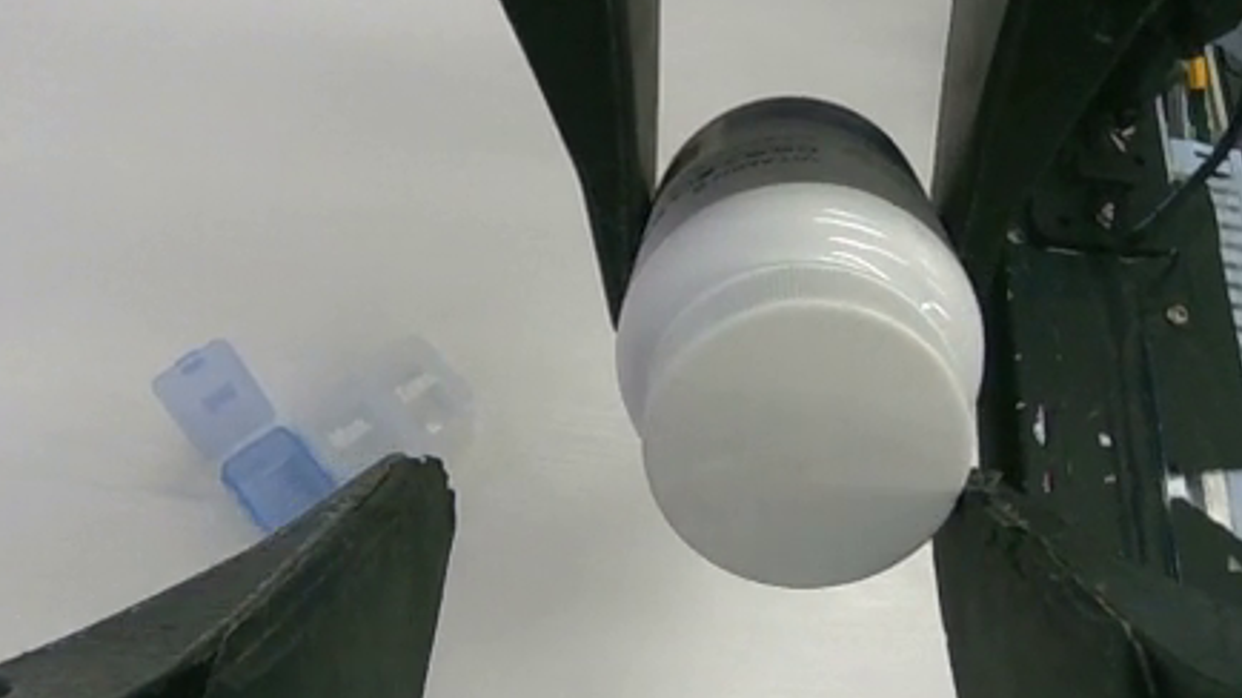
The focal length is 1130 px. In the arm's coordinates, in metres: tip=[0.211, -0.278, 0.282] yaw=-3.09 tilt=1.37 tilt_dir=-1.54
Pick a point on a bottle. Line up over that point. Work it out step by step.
Bottle: pixel (802, 327)
Where the gripper would land: (687, 487)
Offset right in the picture ≈ 0.010 m
Offset up in the picture ≈ 0.006 m
Picture right, in the arm's axes = (cos(yaw), sin(yaw)) = (cos(-3.09), sin(-3.09)) = (-0.999, -0.052)
Picture up, in the arm's axes = (-sin(yaw), cos(yaw)) = (0.052, -0.999)
Move = offset right · picture right + offset up · picture up = 0.010 · (-0.999, -0.052) + 0.006 · (0.052, -0.999) = (-0.010, -0.007) m
Goal = tip + move = (0.211, -0.278) + (-0.010, -0.007) = (0.201, -0.285) m
Length of the move = √((-0.010)² + (-0.007)²) = 0.012 m
Lined up to begin with (within 0.02 m)? 0.012 < 0.02, so yes
